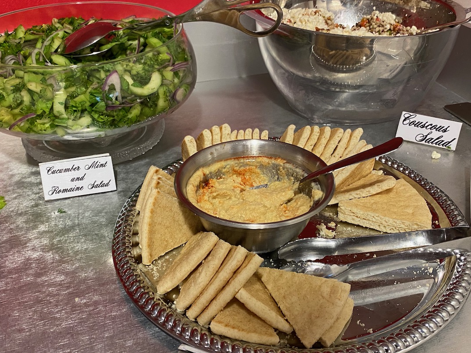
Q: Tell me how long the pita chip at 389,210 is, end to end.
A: Around 10.3 cm
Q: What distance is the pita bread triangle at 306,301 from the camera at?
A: Around 62.0 cm
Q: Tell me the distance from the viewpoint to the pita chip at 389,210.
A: Around 73.6 cm
